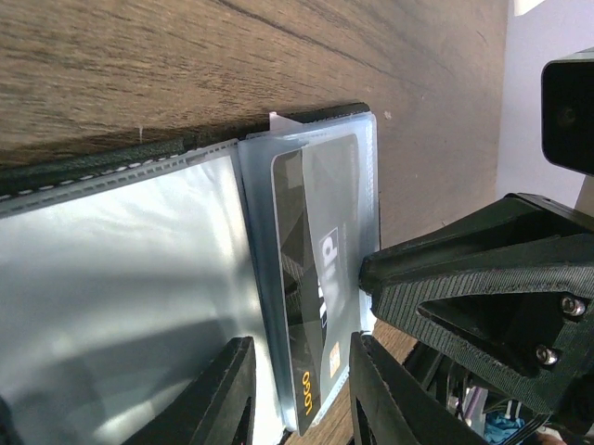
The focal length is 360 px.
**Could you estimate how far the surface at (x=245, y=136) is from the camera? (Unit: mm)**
96 millimetres.

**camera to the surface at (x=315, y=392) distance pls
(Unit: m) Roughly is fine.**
0.12 metres.

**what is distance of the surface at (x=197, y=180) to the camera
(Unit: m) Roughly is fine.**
0.08 metres.

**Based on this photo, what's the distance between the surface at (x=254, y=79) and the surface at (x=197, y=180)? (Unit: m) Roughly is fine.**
0.04 metres.

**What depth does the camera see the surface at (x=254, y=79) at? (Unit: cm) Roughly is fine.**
10 centimetres.

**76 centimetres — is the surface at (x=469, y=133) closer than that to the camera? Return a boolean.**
True

